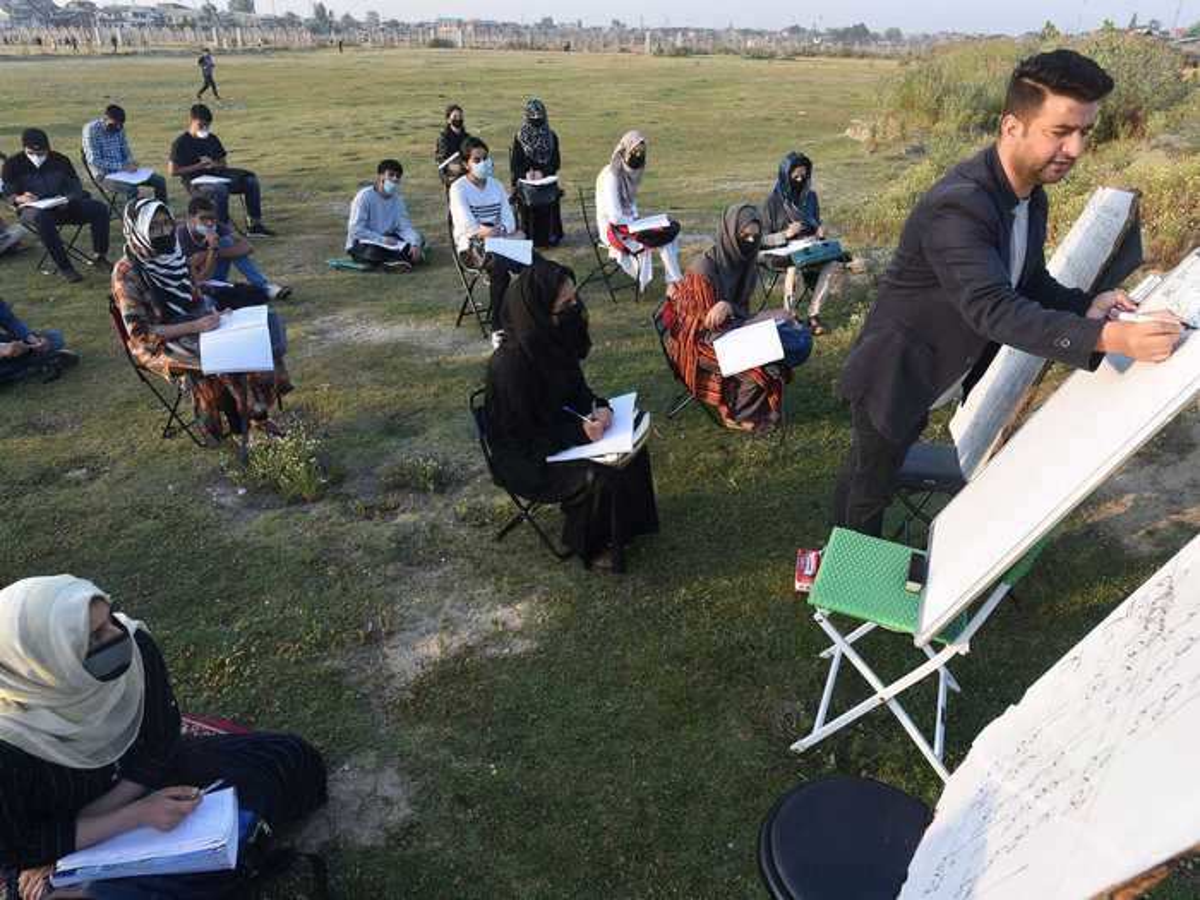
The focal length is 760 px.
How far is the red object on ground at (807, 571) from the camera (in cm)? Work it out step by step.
Endpoints: (810, 548), (802, 594)
Physical size ≈ 19.4 cm
Apparent size = √((810 − 802)² + (594 − 548)²) = 47 px
Depth = focal length × physical size / apparent size = 760 × 19.4 / 47 = 313.7 cm
